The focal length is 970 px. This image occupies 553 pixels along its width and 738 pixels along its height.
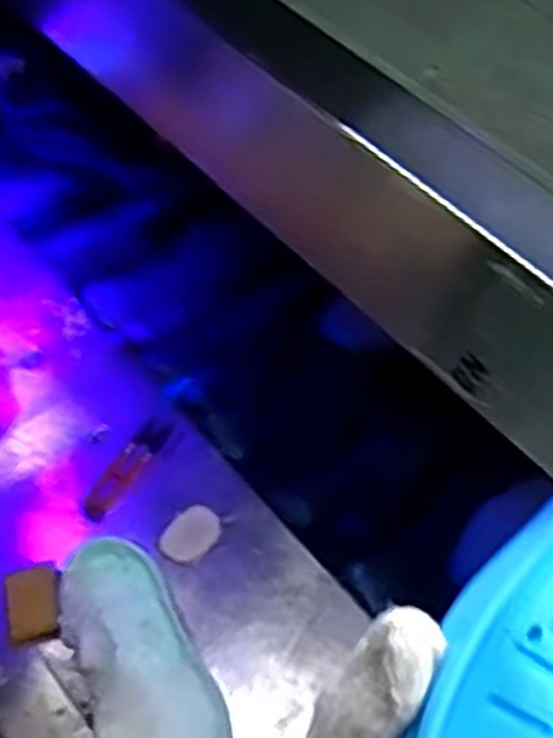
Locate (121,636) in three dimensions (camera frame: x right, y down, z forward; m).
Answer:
(-0.103, 0.180, 0.671)

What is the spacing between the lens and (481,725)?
0.24m

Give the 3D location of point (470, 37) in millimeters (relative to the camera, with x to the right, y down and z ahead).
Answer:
(90, -153, 441)

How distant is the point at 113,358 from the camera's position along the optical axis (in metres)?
0.85

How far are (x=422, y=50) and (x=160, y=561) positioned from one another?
16.77 inches

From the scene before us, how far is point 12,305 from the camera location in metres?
0.88

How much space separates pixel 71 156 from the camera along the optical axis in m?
1.00

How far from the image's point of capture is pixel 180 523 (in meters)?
0.74

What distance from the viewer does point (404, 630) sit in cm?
23.9

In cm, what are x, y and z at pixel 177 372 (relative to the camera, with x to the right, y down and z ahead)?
(-8.6, 0.3, 87.4)

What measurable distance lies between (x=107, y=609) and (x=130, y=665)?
0.04 meters

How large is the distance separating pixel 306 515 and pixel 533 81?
45.6 centimetres

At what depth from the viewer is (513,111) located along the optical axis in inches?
15.99

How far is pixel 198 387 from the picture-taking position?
34.34 inches

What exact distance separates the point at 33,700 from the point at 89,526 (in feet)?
0.43

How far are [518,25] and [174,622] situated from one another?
45.5 centimetres

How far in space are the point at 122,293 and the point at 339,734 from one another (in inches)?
28.97

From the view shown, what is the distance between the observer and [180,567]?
722 millimetres
